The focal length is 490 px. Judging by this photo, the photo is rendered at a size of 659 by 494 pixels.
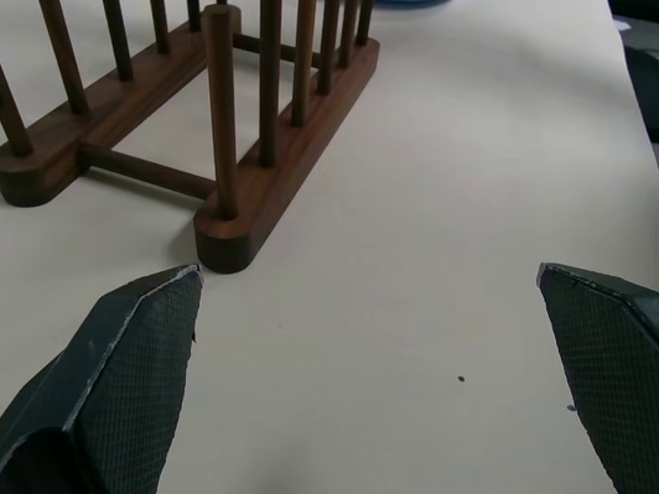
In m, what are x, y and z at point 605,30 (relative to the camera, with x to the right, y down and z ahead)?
(0.254, -0.200, 0.446)

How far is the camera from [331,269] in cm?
19.8

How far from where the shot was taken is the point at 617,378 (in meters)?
0.077

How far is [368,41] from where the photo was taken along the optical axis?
1.055 ft

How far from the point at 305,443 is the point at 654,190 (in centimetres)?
23.9

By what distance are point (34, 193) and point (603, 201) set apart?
0.887 ft

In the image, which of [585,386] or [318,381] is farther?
[318,381]

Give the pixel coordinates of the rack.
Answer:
(183, 125)

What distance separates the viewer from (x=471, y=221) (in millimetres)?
228

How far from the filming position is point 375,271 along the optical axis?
19.9 cm

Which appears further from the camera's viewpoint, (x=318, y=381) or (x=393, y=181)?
(x=393, y=181)

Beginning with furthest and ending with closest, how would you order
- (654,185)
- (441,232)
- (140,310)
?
(654,185) > (441,232) > (140,310)

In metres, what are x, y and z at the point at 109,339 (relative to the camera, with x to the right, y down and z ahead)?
(-0.030, 0.013, 0.066)

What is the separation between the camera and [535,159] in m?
0.274

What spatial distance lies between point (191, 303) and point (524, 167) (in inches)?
8.75

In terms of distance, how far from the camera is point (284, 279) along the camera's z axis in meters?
0.191

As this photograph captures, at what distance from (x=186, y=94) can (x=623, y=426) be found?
271mm

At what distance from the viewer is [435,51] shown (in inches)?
14.34
